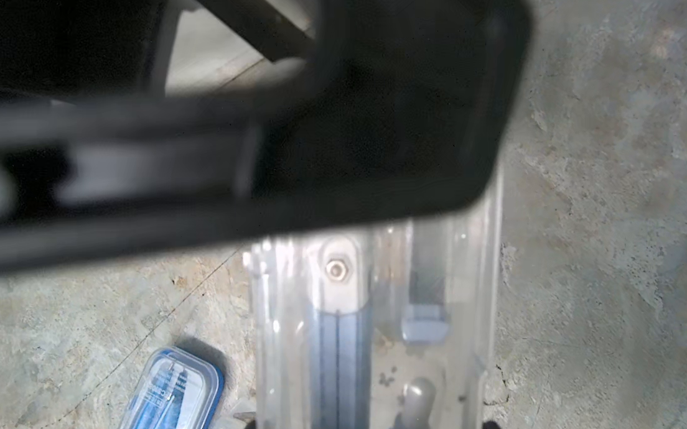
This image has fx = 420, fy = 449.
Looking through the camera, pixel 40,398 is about 299mm away.
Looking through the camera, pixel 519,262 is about 251mm away.
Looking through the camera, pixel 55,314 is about 316mm away.
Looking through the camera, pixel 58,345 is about 308mm away.
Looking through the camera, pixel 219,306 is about 289mm away.
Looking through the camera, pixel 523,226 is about 256mm away.
